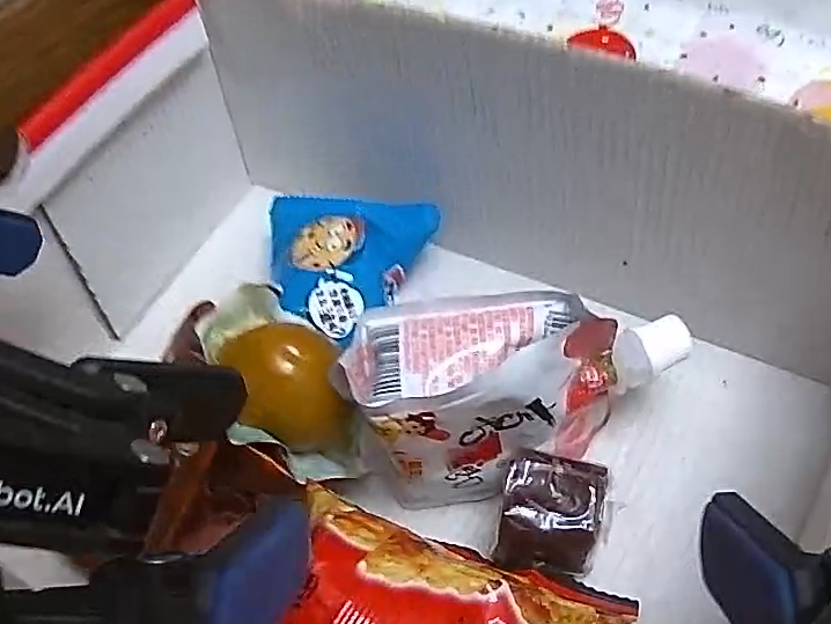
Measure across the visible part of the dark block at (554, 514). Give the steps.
Real size ~ 2.9 cm
Endpoints: (501, 506), (601, 521)
Apparent size = sqrt((601 - 501)**2 + (521 - 506)**2) = 101 px
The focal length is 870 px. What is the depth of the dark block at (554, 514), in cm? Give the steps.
Depth = focal length * real size / apparent size = 870 * 2.9 / 101 = 25.0 cm
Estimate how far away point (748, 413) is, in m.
0.291
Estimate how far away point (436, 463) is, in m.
0.248
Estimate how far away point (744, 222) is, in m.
0.262
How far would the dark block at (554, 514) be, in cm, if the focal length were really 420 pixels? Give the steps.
Depth = focal length * real size / apparent size = 420 * 2.9 / 101 = 12.1 cm
